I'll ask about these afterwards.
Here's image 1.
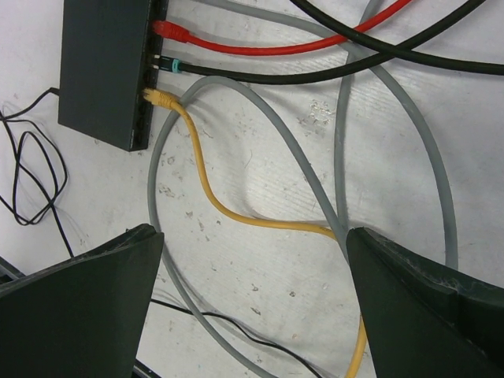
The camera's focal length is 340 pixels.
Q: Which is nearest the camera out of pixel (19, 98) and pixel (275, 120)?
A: pixel (275, 120)
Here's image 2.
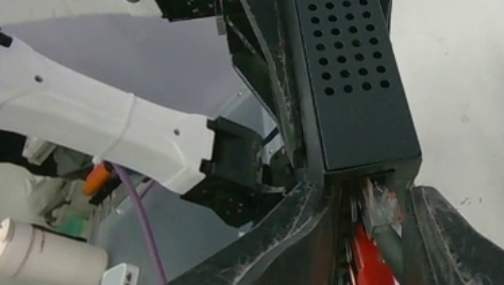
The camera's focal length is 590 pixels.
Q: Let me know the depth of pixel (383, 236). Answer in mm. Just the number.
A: 144
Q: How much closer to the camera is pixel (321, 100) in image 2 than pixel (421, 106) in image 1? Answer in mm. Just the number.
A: 83
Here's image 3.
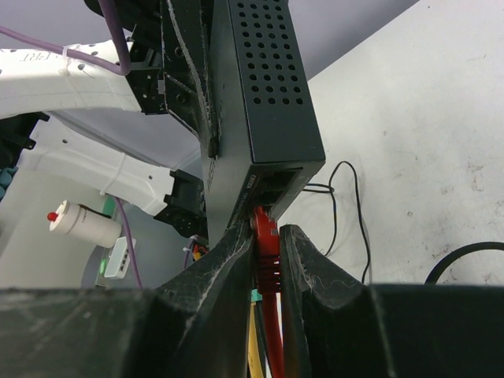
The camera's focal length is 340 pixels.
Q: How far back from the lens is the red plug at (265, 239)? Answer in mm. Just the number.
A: 128
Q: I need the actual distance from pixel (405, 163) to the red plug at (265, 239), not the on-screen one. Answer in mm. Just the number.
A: 369
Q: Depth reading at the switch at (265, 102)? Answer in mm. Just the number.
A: 113
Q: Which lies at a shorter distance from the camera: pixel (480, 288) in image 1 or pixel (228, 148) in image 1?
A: pixel (480, 288) in image 1
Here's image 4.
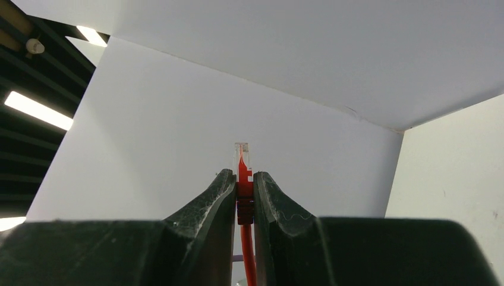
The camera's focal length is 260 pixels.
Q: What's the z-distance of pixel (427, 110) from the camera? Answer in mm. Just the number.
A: 626
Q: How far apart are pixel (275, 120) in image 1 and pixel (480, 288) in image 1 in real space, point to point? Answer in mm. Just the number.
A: 222
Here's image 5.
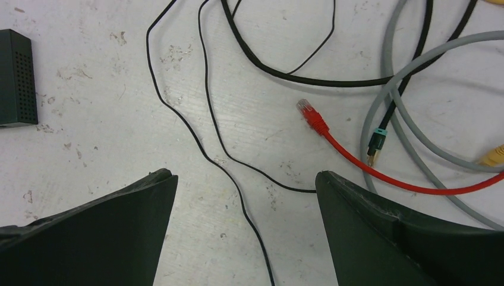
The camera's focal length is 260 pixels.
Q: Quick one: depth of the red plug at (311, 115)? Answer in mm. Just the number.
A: 267
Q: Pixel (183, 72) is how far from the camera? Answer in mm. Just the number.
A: 287
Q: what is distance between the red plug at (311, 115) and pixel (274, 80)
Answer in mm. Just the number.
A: 56
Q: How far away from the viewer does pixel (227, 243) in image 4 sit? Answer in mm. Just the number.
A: 92
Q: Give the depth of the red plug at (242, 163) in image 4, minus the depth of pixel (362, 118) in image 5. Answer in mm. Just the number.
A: -141
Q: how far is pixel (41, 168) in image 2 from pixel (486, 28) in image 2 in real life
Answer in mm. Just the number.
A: 1470
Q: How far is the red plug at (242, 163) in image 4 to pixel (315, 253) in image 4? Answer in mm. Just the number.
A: 104
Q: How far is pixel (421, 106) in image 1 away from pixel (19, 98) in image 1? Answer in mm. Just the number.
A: 439
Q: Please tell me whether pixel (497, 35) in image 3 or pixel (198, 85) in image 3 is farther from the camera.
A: pixel (497, 35) in image 3
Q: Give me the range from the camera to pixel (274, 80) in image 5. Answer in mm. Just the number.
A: 284
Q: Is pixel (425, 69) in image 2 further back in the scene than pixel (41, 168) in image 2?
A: Nope
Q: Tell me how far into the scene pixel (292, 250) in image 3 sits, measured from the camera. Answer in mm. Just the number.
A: 108
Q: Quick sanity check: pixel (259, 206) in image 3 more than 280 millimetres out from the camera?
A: Nope
